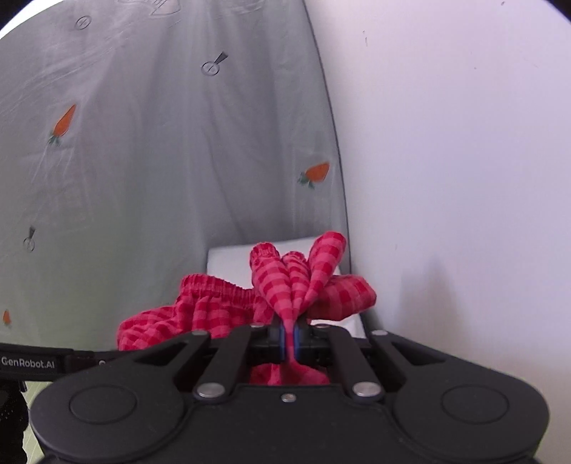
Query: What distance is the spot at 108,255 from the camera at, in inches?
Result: 16.1
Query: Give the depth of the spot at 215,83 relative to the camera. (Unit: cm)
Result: 36.5
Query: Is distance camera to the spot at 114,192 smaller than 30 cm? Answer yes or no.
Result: no
